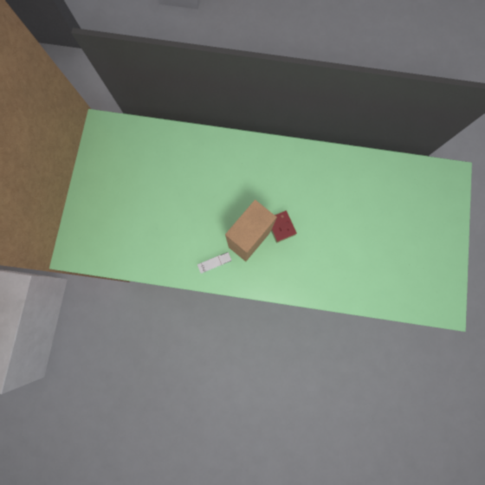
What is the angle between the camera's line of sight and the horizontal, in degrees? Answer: 81
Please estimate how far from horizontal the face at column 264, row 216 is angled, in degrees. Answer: 0
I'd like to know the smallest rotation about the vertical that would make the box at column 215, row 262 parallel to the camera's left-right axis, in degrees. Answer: 23
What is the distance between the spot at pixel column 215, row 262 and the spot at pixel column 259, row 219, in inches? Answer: 10.9
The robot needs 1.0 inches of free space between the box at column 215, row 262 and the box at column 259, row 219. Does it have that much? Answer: No.
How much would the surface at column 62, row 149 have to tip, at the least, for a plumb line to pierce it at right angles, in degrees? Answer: 90
